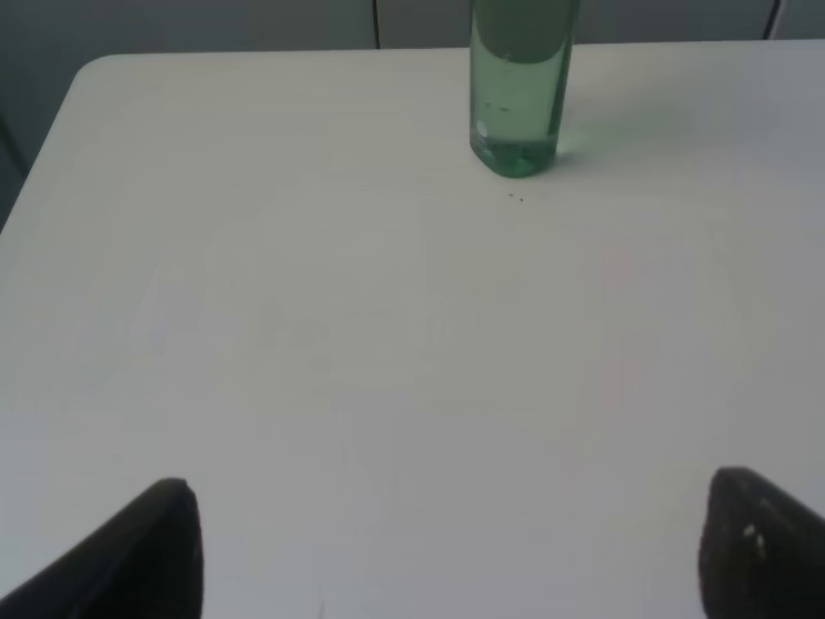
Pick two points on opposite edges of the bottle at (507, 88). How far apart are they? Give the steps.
Real span: about 6.3 cm
Opposite edges: (469, 88), (565, 88)
Span in the image = 565 - 469 = 96 px
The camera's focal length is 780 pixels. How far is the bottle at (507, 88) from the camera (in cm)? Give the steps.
Distance from the camera = focal length * real span / span in the image = 780 * 6.3 / 96 = 51.2 cm
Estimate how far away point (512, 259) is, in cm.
51.5
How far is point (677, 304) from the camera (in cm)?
48.8
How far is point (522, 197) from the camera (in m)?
0.553
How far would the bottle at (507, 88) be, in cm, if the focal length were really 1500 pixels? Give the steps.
Distance from the camera = focal length * real span / span in the image = 1500 * 6.3 / 96 = 98.4 cm
